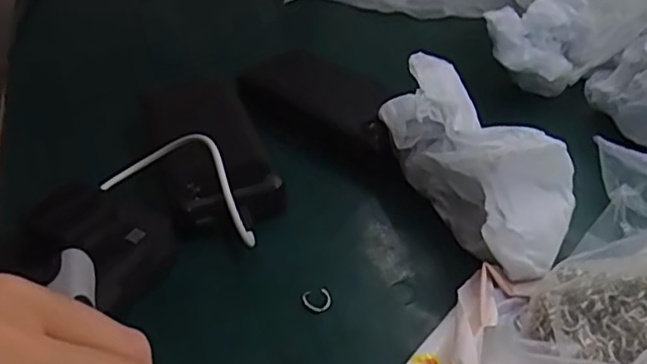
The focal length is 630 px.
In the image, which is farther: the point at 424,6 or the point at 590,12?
the point at 424,6

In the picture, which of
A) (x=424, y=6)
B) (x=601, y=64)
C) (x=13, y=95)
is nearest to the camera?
(x=601, y=64)

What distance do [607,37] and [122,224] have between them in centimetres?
36.9

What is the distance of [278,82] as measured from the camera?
1.872 ft

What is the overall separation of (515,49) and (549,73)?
0.121 ft

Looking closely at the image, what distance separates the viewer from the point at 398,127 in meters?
0.406

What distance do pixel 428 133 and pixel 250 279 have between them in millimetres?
144

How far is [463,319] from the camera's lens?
0.304m

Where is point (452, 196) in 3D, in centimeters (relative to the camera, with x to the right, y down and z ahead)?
(7.9, 0.9, 38.8)

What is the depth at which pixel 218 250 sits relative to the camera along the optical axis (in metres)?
0.367

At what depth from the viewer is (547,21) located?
47.3 centimetres

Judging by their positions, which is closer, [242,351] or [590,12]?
[242,351]

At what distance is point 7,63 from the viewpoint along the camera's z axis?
0.888 meters

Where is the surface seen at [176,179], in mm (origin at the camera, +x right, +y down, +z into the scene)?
(-92, -2, 396)

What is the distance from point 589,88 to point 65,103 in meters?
0.741

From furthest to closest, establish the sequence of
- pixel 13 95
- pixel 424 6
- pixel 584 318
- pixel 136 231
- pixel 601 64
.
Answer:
pixel 13 95, pixel 424 6, pixel 601 64, pixel 136 231, pixel 584 318

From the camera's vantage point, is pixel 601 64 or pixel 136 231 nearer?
pixel 136 231

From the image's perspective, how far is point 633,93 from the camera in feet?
1.387

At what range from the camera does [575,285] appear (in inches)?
12.50

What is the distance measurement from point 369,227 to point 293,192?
2.23 inches

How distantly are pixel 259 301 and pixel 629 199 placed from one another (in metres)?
0.219

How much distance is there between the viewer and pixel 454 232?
0.381 meters

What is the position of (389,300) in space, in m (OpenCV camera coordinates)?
(0.037, 0.066, 0.350)
